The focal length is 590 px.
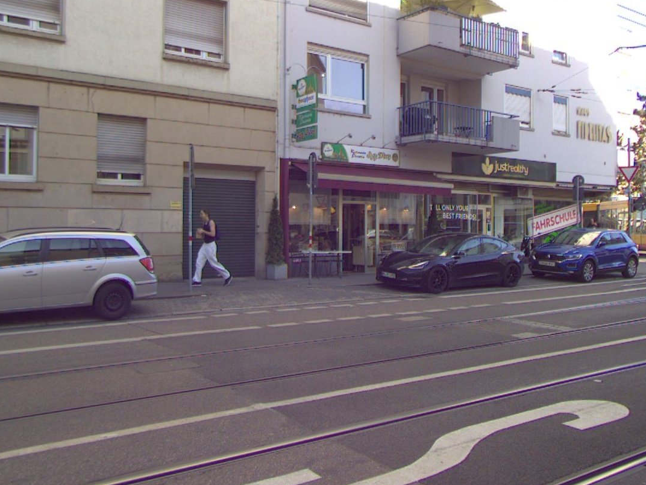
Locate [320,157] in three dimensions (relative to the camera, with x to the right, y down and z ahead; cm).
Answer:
(-9, -243, 1744)

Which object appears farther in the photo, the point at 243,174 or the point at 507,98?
the point at 507,98

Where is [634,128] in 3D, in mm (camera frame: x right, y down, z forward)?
(30277, -10667, 58536)

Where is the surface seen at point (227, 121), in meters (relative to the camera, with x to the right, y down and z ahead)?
(-2.55, -3.09, 15.58)

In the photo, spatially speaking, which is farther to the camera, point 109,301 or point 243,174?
point 243,174

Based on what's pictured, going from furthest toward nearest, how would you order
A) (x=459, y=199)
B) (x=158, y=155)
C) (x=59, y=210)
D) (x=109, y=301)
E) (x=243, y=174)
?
(x=459, y=199)
(x=243, y=174)
(x=158, y=155)
(x=59, y=210)
(x=109, y=301)

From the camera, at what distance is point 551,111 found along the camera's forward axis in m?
24.1

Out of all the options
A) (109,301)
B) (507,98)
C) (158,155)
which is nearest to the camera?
(109,301)

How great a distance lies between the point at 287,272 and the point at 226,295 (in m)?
4.55

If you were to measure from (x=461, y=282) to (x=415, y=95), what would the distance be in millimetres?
7803

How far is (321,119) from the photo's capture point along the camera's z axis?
17.4 m

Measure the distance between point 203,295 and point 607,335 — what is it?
780 cm

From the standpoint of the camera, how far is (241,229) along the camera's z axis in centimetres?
1643

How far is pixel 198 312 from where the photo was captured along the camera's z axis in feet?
34.7

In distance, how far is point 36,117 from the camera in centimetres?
1290

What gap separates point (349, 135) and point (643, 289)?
8778mm

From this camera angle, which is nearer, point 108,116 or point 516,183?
point 108,116

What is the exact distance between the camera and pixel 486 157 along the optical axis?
21.8m

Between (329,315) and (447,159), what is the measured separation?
12.2 metres

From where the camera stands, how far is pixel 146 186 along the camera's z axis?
1436cm

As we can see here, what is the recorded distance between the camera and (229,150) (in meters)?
15.7

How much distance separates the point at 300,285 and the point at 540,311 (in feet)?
19.3

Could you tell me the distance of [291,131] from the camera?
55.0 ft
